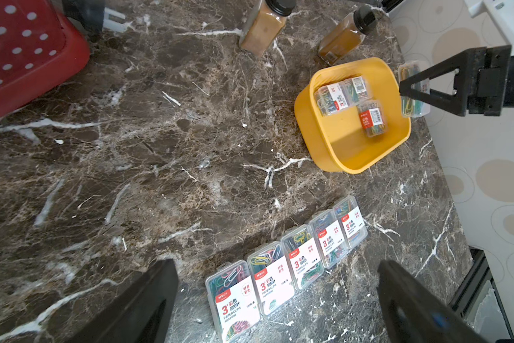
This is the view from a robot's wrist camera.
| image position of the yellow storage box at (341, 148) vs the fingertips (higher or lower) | higher |
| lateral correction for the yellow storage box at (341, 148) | 5 inches right |
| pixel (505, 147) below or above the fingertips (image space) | above |
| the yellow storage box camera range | 17 inches |
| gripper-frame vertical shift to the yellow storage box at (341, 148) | 4 inches down |
